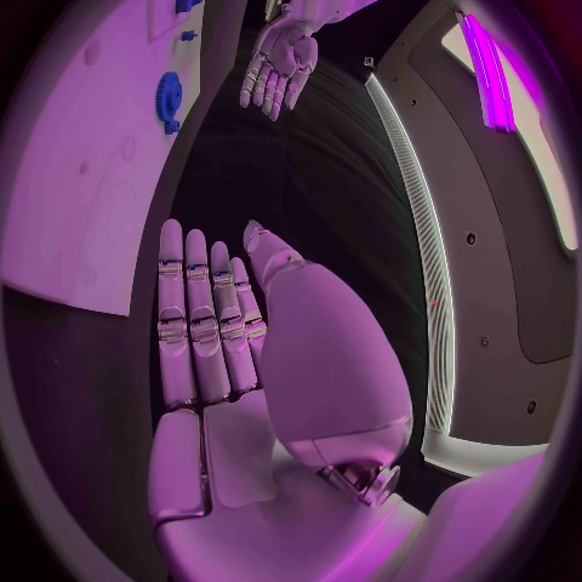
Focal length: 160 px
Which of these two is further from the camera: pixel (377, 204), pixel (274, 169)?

pixel (377, 204)

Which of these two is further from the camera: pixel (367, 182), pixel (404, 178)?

pixel (404, 178)

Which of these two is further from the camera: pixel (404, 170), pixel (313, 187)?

pixel (404, 170)

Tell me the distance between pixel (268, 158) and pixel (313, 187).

0.28m

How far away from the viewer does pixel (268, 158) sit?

0.78m

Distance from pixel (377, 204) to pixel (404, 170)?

1.01m

